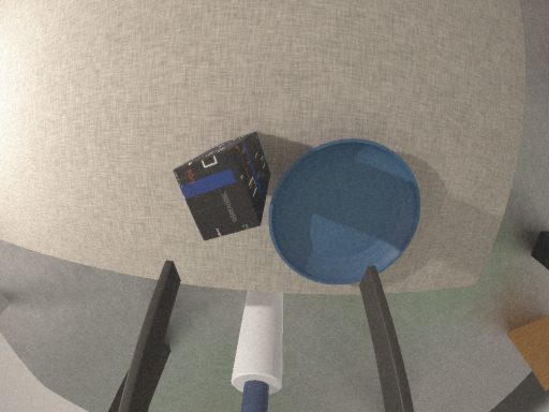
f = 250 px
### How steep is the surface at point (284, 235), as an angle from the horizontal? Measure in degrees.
36

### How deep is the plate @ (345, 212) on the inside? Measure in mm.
19

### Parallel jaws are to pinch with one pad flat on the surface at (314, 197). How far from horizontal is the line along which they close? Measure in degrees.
90

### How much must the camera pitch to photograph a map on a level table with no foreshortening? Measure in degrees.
21

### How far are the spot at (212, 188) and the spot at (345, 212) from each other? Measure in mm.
168

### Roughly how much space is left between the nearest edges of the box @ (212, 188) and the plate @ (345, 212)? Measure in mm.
8

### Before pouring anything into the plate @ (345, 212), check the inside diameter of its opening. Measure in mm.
154

